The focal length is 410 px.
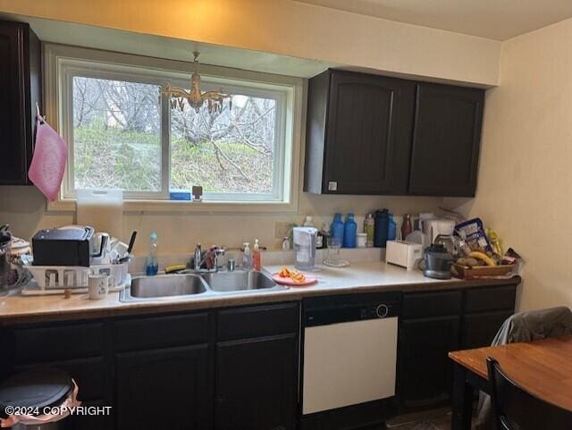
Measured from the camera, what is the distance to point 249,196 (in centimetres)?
273

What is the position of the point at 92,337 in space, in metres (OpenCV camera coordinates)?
(-0.82, 0.52, 1.72)

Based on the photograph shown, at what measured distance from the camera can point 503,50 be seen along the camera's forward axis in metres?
2.69

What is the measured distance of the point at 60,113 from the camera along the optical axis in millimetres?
2232

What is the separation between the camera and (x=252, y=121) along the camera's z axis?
270 centimetres

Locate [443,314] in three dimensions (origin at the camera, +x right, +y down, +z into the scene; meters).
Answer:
(0.94, 0.59, 2.41)

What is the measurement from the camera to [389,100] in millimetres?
2557

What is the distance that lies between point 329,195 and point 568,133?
1.42 meters

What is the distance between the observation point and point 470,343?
8.20 ft

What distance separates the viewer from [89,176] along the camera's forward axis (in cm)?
238

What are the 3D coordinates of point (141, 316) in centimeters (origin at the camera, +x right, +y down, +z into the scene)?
(-64, 45, 180)

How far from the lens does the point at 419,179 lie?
269 centimetres

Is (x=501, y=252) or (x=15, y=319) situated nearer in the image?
(x=15, y=319)

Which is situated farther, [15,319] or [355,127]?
[355,127]

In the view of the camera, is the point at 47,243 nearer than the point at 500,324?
Yes

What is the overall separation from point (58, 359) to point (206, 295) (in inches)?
25.9

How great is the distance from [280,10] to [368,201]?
1413 mm

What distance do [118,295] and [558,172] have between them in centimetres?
248

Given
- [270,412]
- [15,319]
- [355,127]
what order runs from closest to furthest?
[15,319] < [270,412] < [355,127]

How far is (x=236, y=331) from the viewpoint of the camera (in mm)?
1974

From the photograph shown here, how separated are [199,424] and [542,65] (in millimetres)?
2752

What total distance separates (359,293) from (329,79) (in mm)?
1262

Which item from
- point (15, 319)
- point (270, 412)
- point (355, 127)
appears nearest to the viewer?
point (15, 319)
